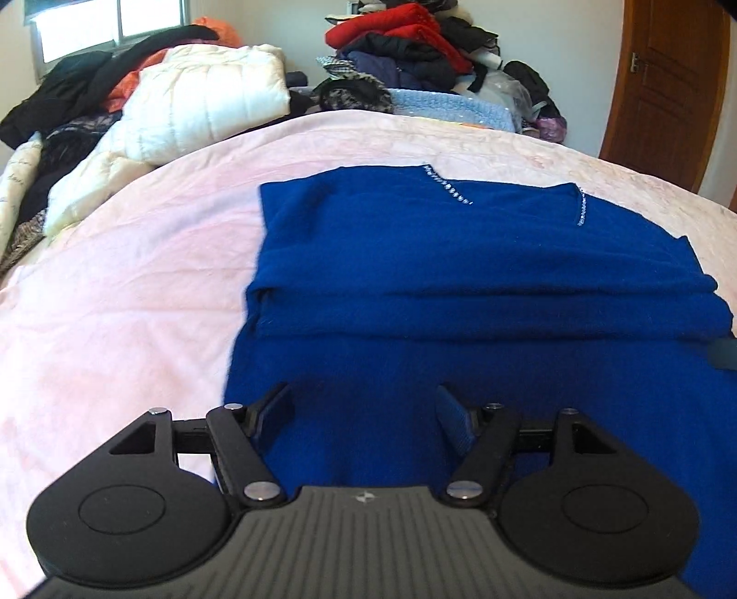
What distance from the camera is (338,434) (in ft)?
0.501

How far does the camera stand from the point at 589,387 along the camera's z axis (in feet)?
0.540

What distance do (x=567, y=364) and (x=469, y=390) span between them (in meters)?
0.068

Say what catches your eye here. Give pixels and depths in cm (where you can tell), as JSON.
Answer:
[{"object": "pink bedspread", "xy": [115, 286], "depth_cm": 22.7}, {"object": "wooden door", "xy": [668, 83]}]

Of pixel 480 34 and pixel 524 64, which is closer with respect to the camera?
pixel 480 34

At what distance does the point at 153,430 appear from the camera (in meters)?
0.082

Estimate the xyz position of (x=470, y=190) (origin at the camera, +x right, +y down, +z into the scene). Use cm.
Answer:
(10.5, -11.2, 31.8)

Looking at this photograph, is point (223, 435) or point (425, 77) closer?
point (223, 435)

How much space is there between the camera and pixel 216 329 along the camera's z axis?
0.198m

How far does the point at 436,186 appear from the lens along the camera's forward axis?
31.9 centimetres

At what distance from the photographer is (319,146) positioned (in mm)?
409

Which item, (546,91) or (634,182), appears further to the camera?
(546,91)

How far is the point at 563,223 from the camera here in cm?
28.9

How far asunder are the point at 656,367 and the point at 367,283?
212 millimetres

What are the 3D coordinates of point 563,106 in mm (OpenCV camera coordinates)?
(1231, -1221, 1600)

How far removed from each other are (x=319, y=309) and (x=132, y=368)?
12.3 centimetres

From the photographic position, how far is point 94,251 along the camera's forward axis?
26.7 centimetres

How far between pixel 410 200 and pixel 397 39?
1370mm
